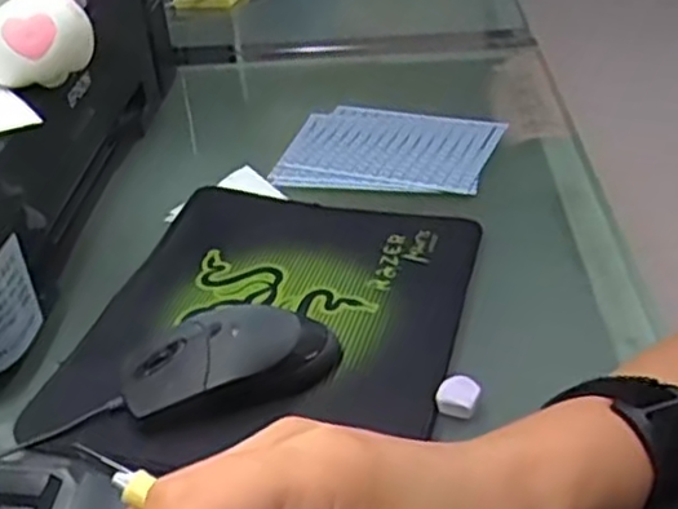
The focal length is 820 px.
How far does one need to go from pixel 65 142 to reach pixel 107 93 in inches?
4.78

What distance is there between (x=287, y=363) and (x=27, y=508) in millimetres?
141

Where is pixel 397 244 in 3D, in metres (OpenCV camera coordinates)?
(0.038, -0.006, 0.531)

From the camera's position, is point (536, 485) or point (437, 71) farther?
point (437, 71)

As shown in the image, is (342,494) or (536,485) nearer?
(342,494)

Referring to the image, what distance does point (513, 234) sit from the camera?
0.528 metres

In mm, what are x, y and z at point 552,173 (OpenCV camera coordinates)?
(154, -58, 596)

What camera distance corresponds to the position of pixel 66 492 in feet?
1.161

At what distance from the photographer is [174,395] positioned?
401mm

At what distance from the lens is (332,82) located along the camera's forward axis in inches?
32.93

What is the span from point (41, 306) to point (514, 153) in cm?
36.1

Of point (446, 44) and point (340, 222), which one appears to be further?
point (446, 44)

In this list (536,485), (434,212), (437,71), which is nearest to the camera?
(536,485)

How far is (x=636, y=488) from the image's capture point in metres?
0.279

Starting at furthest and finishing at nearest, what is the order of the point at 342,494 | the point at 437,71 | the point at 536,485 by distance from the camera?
the point at 437,71 > the point at 536,485 > the point at 342,494

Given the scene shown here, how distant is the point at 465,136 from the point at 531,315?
0.222 meters

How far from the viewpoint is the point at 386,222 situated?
0.562 m

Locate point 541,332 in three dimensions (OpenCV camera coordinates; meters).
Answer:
(0.115, 0.044, 0.469)

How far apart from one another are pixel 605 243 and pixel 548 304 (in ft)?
0.248

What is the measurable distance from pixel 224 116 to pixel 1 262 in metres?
0.496

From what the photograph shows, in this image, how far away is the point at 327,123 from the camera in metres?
0.689

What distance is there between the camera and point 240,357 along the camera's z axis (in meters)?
0.410

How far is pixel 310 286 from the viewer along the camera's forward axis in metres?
0.499
